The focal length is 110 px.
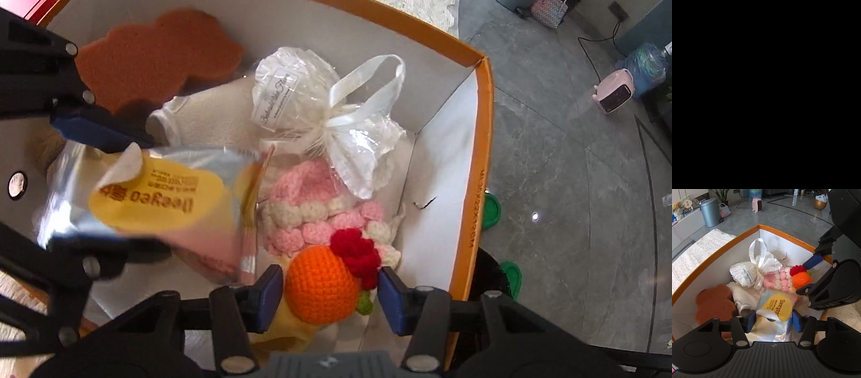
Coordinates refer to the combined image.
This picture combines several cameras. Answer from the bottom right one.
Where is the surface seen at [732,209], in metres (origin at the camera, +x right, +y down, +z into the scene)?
(-0.601, -1.272, 1.489)

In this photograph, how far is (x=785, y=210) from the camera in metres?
1.433

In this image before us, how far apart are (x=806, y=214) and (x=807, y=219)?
22.5 centimetres

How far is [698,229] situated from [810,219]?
5.227 feet

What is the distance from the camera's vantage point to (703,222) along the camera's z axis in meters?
1.138

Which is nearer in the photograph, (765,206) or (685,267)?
(685,267)

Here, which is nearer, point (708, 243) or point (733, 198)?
point (708, 243)

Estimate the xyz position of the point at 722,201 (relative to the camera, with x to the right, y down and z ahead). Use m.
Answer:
(-0.682, -1.235, 1.180)

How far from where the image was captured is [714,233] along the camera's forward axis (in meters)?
0.343

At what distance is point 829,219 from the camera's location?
1.399 meters

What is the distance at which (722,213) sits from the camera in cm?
117.9

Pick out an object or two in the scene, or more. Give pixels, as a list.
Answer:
- white lace cloth (686, 258)
- brown sponge (714, 304)
- silver wet-wipe pack (773, 305)
- white cloth roll (743, 299)
- orange-rimmed box (712, 257)
- clear bag (750, 270)

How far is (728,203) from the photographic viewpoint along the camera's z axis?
1465mm

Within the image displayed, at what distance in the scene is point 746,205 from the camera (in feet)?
5.129

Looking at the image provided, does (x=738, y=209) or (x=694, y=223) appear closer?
(x=694, y=223)

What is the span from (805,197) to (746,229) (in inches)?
101.30

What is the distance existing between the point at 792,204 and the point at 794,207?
21.9cm

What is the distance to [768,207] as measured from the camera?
4.946 ft
